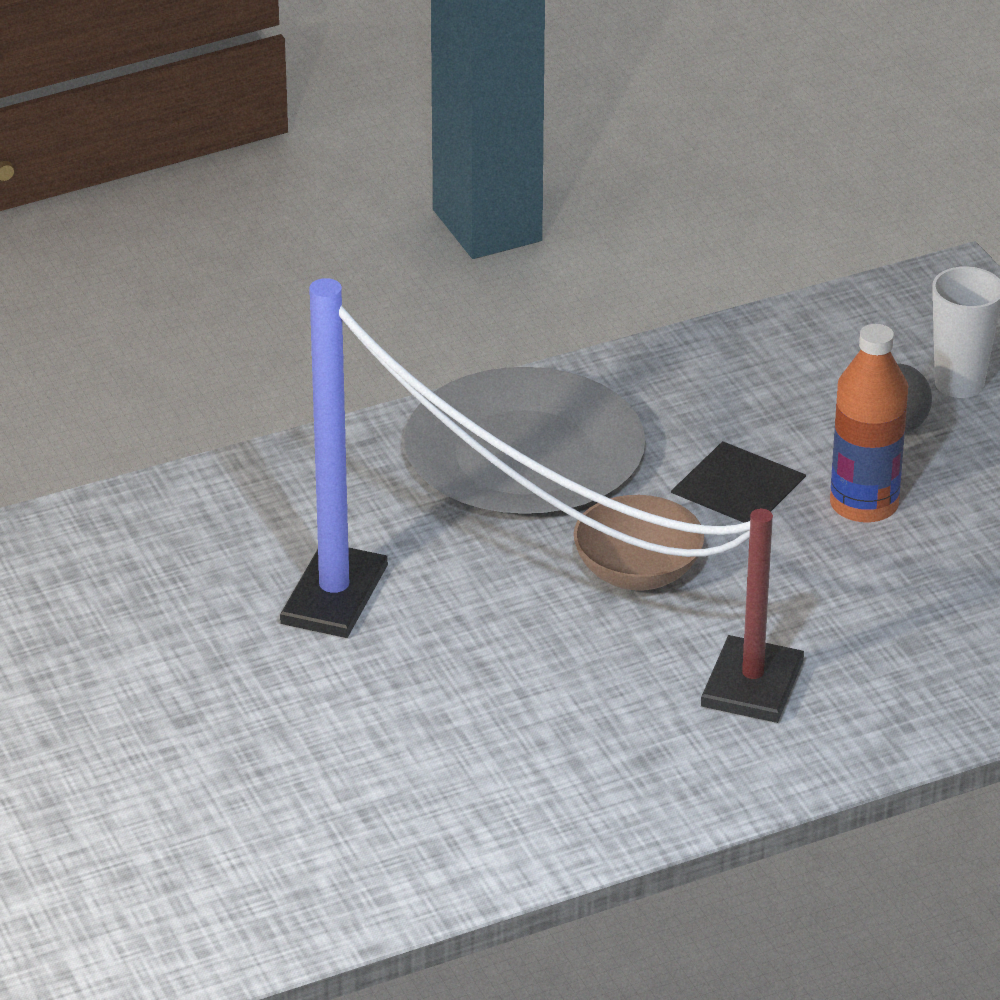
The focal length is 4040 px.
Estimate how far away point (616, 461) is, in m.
3.745
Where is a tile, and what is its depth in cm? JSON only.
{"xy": [737, 482], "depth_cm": 373.7}
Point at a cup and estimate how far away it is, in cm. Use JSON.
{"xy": [964, 328], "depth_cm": 378.4}
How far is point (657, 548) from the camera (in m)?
3.454
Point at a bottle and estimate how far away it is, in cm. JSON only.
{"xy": [869, 431], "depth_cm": 363.0}
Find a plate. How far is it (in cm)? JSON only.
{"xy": [536, 426], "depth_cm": 380.1}
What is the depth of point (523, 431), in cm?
379.5
